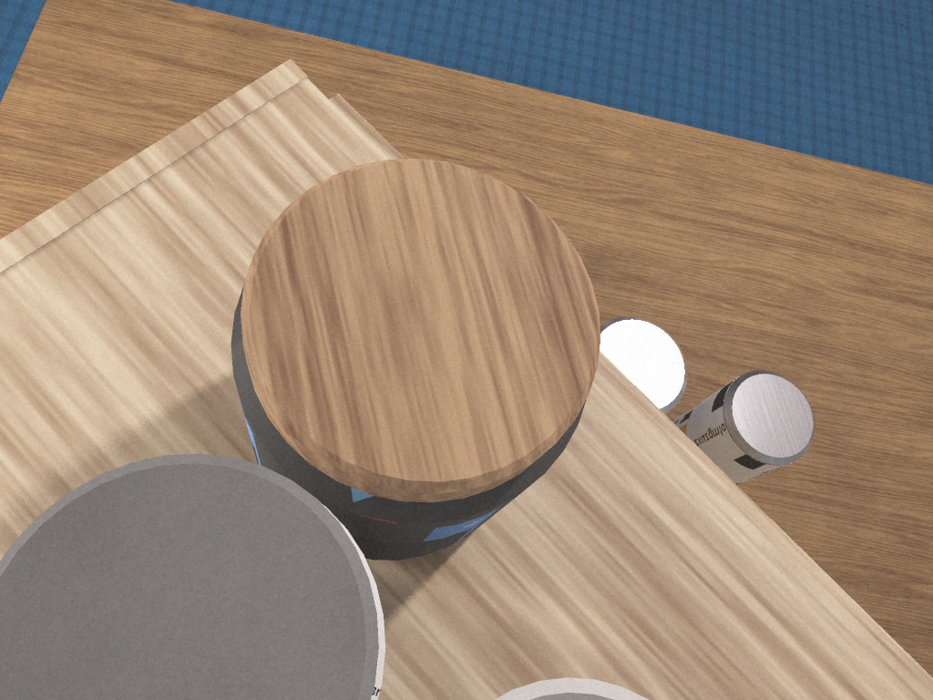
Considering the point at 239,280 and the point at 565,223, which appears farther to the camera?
the point at 565,223

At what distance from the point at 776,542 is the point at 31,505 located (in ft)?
0.80

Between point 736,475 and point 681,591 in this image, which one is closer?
point 681,591

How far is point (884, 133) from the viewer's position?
1735 mm

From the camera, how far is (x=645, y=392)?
54.7cm

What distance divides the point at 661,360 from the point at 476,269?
392mm

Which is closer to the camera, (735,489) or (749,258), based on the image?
(735,489)

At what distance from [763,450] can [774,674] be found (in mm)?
284

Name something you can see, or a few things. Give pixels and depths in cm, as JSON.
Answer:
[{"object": "jar", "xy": [414, 349], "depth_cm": 18.0}]

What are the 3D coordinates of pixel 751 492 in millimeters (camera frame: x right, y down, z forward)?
(228, 114, 654)

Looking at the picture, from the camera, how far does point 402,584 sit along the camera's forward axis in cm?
25.8

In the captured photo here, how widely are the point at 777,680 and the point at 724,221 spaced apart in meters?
0.54

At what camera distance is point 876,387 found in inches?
27.95

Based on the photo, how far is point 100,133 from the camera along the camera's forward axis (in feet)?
2.18

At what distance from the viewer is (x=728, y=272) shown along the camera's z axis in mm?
725

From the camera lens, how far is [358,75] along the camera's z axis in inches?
28.75

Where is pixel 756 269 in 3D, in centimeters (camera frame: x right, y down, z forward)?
(26.0, -7.2, 73.2)

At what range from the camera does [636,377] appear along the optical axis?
550 mm
